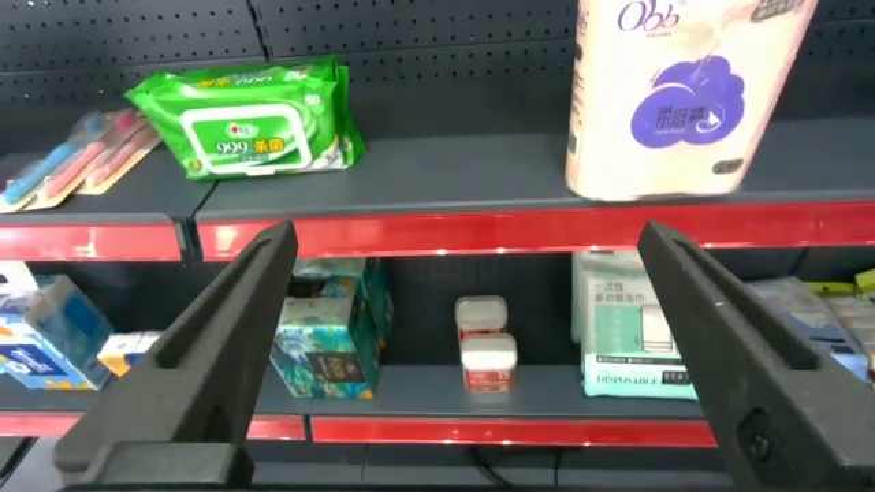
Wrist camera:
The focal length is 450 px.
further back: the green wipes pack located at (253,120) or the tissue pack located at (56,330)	The tissue pack
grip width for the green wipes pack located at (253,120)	4.2 in
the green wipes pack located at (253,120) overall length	7.4 in
